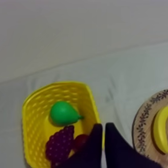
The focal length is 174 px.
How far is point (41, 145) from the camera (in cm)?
43.2
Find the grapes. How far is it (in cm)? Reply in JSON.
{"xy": [59, 145], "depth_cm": 43.6}
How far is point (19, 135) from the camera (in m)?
0.514
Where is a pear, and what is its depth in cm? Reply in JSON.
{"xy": [63, 113], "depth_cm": 48.2}
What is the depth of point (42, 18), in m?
0.521
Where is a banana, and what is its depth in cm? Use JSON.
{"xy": [161, 129], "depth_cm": 44.2}
